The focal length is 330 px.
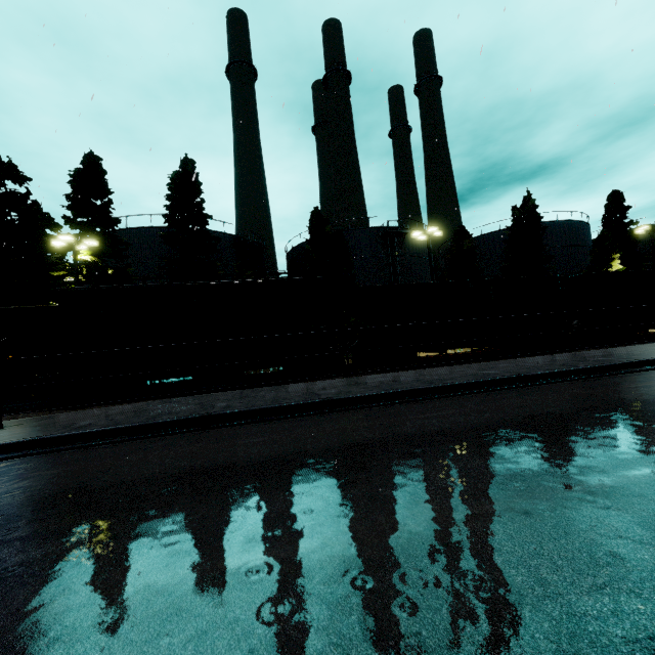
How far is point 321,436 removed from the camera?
6.12m

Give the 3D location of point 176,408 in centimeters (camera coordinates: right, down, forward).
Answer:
(-449, 242, 975)

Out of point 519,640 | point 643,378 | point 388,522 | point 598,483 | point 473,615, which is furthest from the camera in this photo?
point 643,378

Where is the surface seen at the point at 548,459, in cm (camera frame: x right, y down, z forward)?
(276, 165, 410)

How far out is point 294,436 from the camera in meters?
6.31

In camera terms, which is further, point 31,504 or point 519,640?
point 31,504

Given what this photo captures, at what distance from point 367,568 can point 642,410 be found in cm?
635

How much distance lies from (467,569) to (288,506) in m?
1.85

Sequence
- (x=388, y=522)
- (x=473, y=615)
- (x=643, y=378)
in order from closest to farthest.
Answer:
(x=473, y=615) → (x=388, y=522) → (x=643, y=378)

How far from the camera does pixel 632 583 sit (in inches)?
80.4

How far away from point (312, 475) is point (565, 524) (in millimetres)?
2688

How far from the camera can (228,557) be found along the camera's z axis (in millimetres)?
2693

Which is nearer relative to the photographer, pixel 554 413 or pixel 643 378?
pixel 554 413

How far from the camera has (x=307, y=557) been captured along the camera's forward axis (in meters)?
2.60

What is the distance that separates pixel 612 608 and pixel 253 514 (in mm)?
2852

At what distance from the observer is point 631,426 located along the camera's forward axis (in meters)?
5.06

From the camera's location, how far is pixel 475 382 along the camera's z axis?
31.1 feet

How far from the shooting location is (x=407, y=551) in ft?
8.40

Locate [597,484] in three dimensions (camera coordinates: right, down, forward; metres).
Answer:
(2.75, 1.60, 3.34)

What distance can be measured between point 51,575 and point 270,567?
6.05 ft

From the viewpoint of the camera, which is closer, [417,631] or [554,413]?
[417,631]

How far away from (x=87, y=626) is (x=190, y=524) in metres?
1.20

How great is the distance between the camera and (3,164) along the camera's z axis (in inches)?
964
